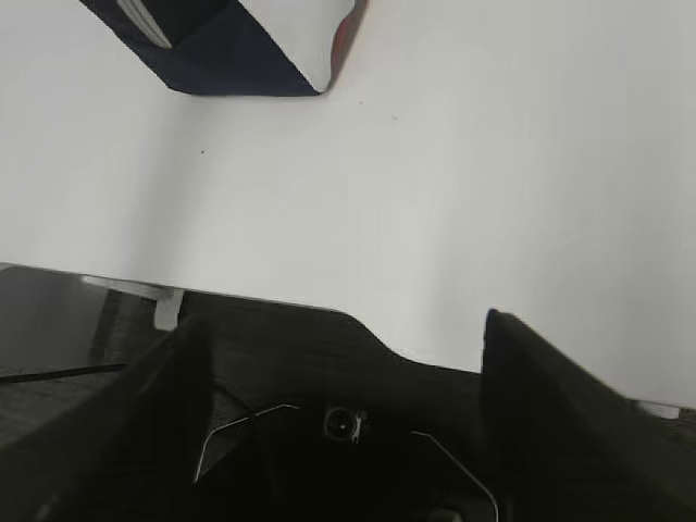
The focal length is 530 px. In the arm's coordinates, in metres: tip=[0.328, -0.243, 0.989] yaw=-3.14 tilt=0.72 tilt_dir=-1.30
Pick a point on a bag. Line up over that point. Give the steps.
Bag: at (209, 48)
Spot straight below the gripper: (421, 371)
Error right in the image ≈ -0.136 m
Error up in the image ≈ 0.223 m
Image right, in the arm's axes = (cos(yaw), sin(yaw)) = (cos(-3.14), sin(-3.14)) = (-1.000, -0.002)
Image up, in the arm's axes = (-sin(yaw), cos(yaw)) = (0.002, -1.000)
Move = error right * image right + error up * image up = -0.136 * (-1.000, -0.002) + 0.223 * (0.002, -1.000) = (0.136, -0.223) m
Goal = tip + move = (0.328, -0.243) + (0.136, -0.223) = (0.464, -0.466) m
Distance to move = sqrt(0.136^2 + (-0.223)^2) = 0.261 m
Lined up already (within 0.02 m)? 0.261 >= 0.02, so no
